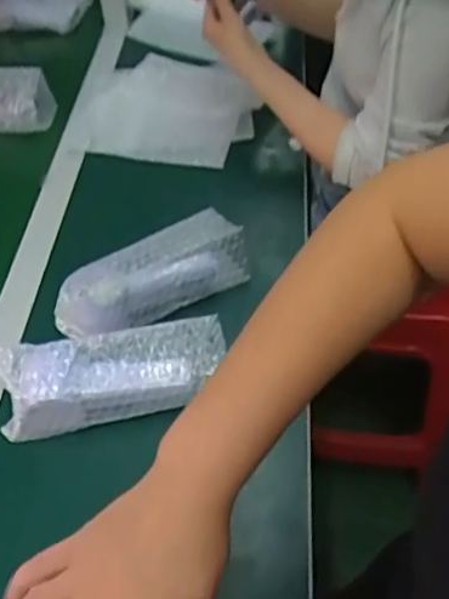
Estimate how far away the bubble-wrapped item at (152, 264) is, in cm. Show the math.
Edge pixels: (55, 321), (244, 238)
Real size ≈ 21.2 cm
Apparent size = √((244 - 55)² + (321 - 238)²) = 206 px
Focal length ≈ 680 px
Depth = focal length · real size / apparent size = 680 · 21.2 / 206 = 70.0 cm
